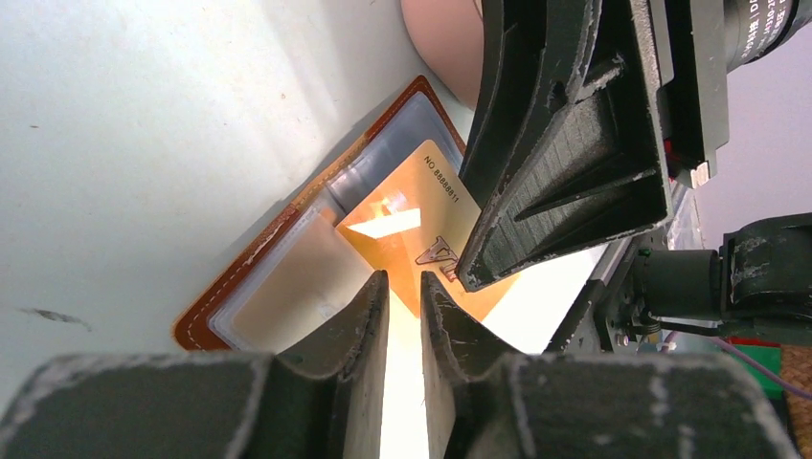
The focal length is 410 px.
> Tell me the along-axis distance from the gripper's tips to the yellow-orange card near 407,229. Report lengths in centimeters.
2.5 cm.
